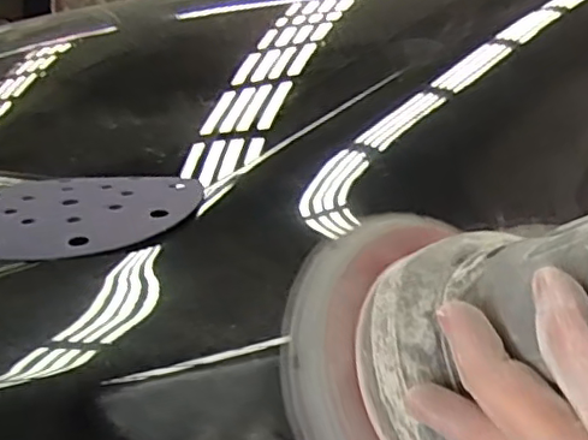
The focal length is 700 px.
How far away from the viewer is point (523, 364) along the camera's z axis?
0.21 m

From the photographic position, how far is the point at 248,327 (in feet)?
0.96

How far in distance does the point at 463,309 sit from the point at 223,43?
55.4 cm

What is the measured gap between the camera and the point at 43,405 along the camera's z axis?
0.23 m

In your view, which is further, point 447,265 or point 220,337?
point 220,337

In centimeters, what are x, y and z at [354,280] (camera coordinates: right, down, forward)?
(2.4, 2.4, 28.0)

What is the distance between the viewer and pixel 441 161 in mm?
852

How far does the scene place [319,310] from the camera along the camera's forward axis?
0.27 m

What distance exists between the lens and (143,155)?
496mm

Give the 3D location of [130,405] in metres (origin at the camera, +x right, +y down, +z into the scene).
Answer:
(-0.057, 0.065, 0.244)

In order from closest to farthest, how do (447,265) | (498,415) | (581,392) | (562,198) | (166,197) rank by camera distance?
1. (581,392)
2. (498,415)
3. (447,265)
4. (166,197)
5. (562,198)

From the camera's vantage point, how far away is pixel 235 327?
290 mm

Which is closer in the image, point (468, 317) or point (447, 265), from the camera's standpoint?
point (468, 317)

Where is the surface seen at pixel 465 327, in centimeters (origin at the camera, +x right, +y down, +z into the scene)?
(5.3, 3.4, 21.9)

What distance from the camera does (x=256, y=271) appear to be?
1.095 ft

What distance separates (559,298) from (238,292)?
156mm

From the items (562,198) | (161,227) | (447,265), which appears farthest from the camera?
(562,198)

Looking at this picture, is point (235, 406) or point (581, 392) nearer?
point (581, 392)

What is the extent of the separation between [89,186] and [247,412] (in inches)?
8.43

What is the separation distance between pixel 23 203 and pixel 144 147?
0.13 metres

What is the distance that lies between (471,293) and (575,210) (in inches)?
31.48

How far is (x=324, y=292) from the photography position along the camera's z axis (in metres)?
0.28

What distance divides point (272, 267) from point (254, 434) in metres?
0.10
